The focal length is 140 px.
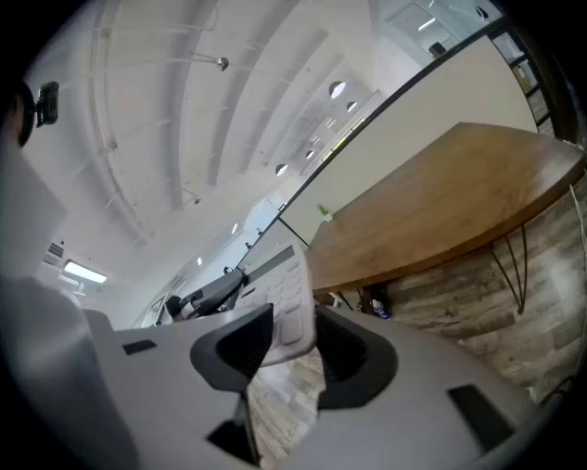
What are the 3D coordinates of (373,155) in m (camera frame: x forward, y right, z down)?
(0.575, 0.389, -0.392)

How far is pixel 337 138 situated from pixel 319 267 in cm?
625.4

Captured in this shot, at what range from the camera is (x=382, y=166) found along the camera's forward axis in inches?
22.93

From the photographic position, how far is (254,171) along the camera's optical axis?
16.739ft

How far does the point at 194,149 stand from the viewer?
2.663m

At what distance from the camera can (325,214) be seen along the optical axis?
834 millimetres

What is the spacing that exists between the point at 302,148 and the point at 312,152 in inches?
18.01

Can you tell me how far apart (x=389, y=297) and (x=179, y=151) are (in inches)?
167.49

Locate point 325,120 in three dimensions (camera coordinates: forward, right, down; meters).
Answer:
(4.581, 1.234, -4.541)

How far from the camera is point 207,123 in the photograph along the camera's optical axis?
2399mm

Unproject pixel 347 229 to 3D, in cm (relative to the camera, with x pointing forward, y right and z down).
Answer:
(56.5, 22.6, -2.4)

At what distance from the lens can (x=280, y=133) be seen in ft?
14.142

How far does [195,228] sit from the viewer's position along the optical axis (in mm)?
3991

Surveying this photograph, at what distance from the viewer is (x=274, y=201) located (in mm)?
5949

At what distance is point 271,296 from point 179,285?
21.329 feet

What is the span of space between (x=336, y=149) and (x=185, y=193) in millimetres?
4452

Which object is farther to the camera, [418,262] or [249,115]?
[249,115]

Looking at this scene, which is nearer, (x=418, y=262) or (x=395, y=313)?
(x=418, y=262)

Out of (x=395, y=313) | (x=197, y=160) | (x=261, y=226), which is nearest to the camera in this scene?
(x=395, y=313)

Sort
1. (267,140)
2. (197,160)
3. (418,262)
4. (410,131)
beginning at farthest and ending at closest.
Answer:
1. (267,140)
2. (197,160)
3. (410,131)
4. (418,262)

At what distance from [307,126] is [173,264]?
6.935m

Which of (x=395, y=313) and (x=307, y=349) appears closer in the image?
(x=307, y=349)

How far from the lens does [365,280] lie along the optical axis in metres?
0.296
